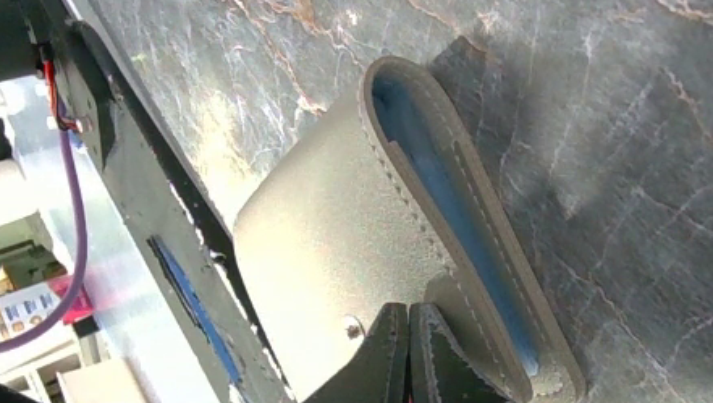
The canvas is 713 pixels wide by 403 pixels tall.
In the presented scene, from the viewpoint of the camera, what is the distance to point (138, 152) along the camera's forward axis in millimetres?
370

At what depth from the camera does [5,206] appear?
941mm

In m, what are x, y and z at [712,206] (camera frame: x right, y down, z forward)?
(0.052, 0.001, 0.097)

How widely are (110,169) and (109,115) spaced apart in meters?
0.04

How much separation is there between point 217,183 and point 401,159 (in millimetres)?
167

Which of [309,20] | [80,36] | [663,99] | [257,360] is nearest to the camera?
[663,99]

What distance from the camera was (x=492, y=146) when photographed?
135mm

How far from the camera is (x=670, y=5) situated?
0.306ft

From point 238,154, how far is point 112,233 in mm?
294

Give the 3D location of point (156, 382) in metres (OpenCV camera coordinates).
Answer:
(-0.165, 0.151, 0.590)

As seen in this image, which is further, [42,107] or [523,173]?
[42,107]

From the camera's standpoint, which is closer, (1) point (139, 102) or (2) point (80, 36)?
(1) point (139, 102)

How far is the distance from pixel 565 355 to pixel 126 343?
591 millimetres

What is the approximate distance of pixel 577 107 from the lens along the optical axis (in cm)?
11.3

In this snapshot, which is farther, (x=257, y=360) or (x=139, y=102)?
(x=139, y=102)

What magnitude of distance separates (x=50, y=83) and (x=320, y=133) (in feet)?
1.06

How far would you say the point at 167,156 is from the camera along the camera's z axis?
344 mm

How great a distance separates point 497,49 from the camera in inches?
4.93

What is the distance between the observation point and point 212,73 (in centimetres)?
25.1

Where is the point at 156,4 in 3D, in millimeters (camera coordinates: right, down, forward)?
(-76, -75, 278)

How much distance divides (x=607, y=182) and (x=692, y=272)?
2.0 centimetres

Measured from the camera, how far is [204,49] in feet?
0.82

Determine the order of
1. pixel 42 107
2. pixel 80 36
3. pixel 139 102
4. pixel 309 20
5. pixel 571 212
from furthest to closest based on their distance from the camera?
pixel 42 107 > pixel 80 36 > pixel 139 102 > pixel 309 20 > pixel 571 212
